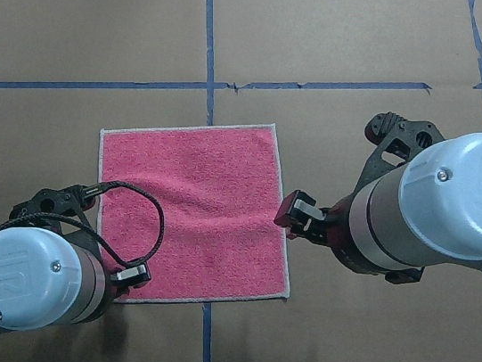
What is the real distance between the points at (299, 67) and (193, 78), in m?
0.16
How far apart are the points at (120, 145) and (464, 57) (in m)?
0.52
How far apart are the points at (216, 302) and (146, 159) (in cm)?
21.6
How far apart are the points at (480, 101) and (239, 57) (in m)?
0.35
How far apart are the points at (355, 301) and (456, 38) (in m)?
0.43
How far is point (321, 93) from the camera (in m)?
0.90
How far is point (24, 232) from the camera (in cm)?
47.0
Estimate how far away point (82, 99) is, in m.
0.89
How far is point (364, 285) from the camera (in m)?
0.80
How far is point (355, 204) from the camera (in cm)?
50.0
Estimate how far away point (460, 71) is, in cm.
90.5
